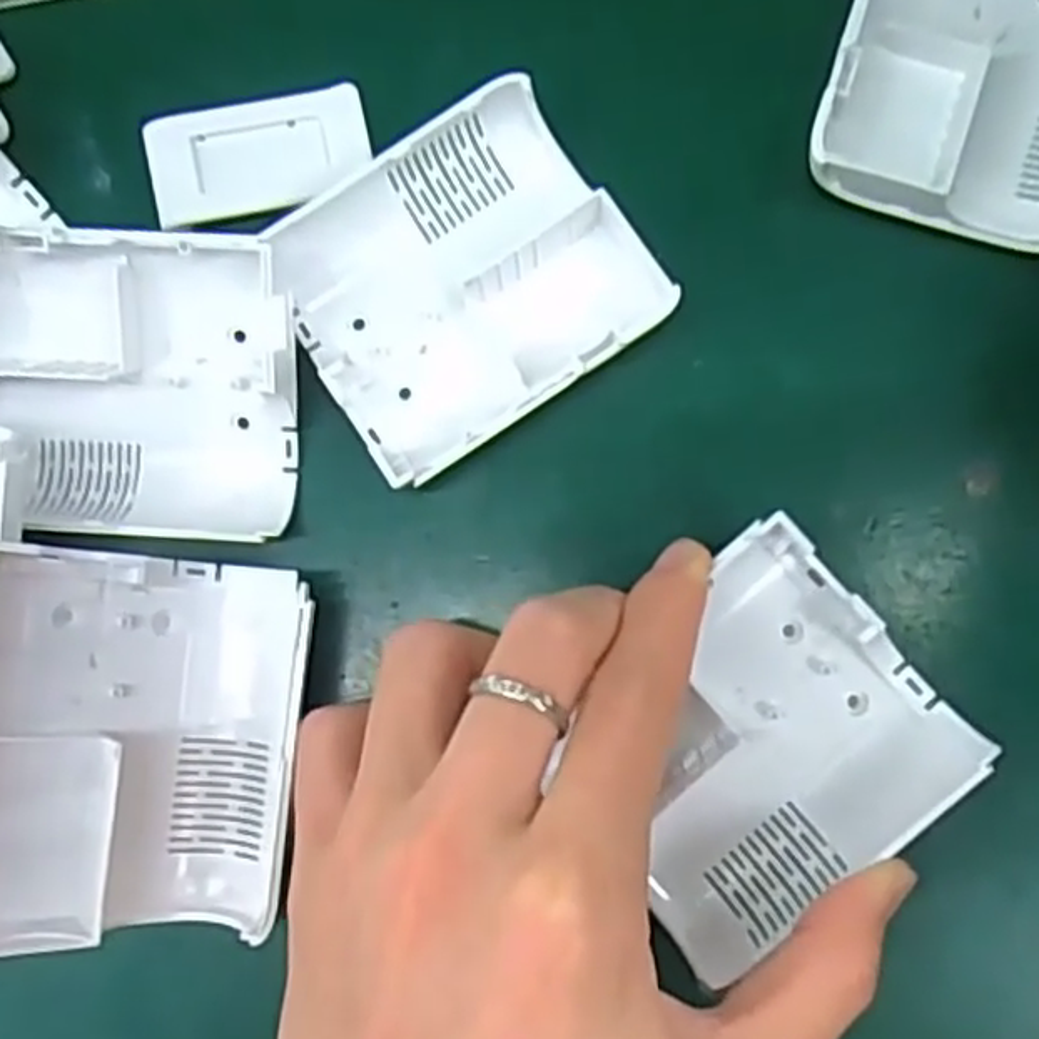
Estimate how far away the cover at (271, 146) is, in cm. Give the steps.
Edges: (150, 178), (369, 136)
Physical size ~ 5.6 cm
Size in pixels = sqrt((369 - 150)**2 + (178 - 136)**2) = 223 px
Focal length ~ 1070 px
Depth = focal length * physical size / size in pixels = 1070 * 5.6 / 223 = 26.9 cm
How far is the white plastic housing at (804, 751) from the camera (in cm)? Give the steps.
Edges: (652, 906), (914, 666)
Physical size ~ 7.7 cm
Size in pixels = sqrt((914 - 652)**2 + (906 - 666)**2) = 355 px
Depth = focal length * physical size / size in pixels = 1070 * 7.7 / 355 = 23.2 cm
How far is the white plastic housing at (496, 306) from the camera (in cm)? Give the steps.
Edges: (321, 382), (604, 190)
Physical size ~ 8.1 cm
Size in pixels = sqrt((604 - 321)**2 + (382 - 190)**2) = 342 px
Depth = focal length * physical size / size in pixels = 1070 * 8.1 / 342 = 25.3 cm
